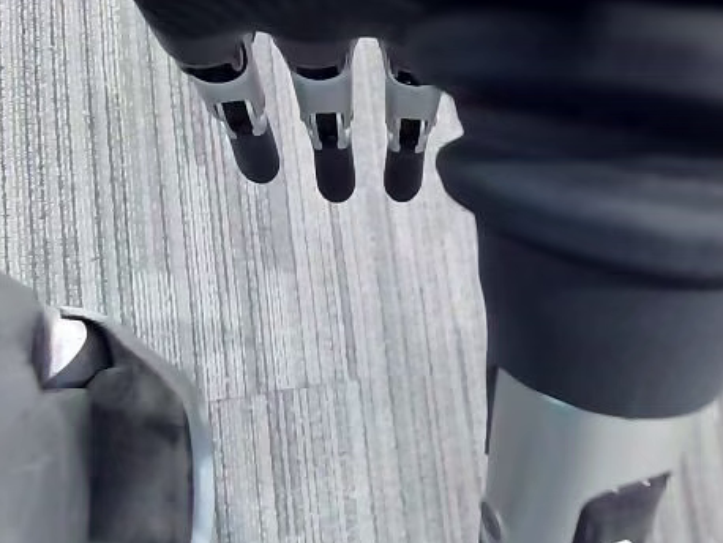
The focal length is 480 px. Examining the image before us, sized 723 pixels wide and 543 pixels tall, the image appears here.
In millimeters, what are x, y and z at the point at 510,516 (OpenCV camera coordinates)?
(26, 42, 81)

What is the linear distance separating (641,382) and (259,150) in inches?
5.20

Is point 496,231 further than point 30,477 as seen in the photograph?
No

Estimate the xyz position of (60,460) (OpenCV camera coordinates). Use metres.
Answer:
(-0.065, 0.041, 0.116)

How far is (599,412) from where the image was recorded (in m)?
0.06

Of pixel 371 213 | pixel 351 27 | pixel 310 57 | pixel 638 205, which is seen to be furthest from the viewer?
pixel 371 213

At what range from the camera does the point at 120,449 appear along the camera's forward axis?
0.12 m

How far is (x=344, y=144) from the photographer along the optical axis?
0.523ft

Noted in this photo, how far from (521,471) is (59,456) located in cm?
10.0

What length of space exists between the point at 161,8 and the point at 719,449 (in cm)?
95.9

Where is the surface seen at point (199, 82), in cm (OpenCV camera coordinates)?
(-3.7, -4.4, 11.7)

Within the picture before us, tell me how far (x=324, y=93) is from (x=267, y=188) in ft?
1.02

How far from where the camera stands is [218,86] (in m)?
0.12

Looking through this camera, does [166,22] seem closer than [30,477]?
Yes

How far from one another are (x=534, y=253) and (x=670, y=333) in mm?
20

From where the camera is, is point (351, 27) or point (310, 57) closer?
point (351, 27)

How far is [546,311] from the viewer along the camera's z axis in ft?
0.20

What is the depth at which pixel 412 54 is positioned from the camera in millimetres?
64

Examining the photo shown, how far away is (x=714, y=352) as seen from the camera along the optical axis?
6.0cm

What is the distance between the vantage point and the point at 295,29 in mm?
75

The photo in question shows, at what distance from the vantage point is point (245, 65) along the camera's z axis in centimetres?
11.4

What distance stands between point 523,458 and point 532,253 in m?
0.04

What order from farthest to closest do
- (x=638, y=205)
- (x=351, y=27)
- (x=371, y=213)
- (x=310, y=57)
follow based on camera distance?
1. (x=371, y=213)
2. (x=310, y=57)
3. (x=351, y=27)
4. (x=638, y=205)
